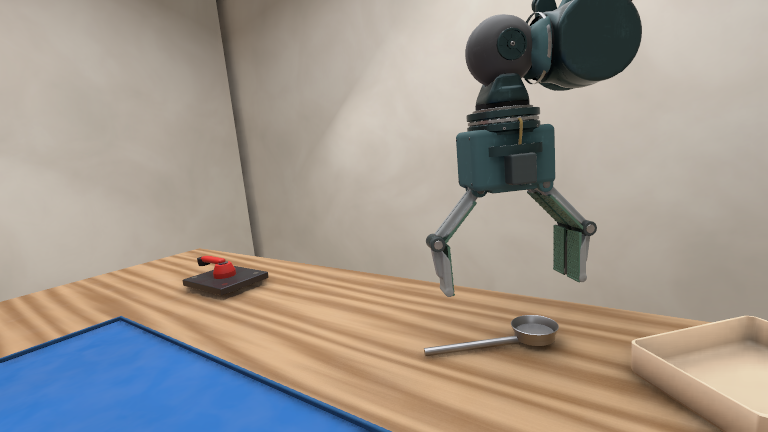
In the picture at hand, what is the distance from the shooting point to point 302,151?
7.365 feet

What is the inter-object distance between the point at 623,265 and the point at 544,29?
1.208m

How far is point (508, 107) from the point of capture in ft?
1.566

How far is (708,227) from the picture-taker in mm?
1246

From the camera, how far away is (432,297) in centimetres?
67.8

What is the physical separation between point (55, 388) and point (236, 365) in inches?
8.63

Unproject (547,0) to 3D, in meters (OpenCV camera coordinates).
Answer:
(0.224, -0.296, 0.554)

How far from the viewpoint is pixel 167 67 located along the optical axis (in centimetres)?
216.4

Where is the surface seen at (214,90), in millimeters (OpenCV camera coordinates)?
(-1000, -741, 2382)

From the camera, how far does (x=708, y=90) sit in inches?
46.60

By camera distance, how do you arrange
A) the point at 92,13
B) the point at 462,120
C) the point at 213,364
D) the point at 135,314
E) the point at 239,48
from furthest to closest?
the point at 239,48
the point at 92,13
the point at 462,120
the point at 135,314
the point at 213,364

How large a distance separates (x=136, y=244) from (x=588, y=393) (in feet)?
7.296

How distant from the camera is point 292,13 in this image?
209.1 cm

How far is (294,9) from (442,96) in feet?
3.230

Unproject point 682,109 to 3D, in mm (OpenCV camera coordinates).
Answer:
(908, -324, 1228)

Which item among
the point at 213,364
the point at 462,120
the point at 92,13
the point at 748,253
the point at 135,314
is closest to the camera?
the point at 213,364

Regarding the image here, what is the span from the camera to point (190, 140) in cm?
227.6

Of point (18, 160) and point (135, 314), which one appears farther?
point (18, 160)

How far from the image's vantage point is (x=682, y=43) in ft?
3.930

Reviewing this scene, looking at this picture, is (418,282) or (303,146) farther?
(303,146)

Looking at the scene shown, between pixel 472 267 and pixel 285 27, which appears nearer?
pixel 472 267

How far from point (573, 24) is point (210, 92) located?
232.6cm

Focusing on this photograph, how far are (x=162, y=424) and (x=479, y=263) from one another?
1.475m
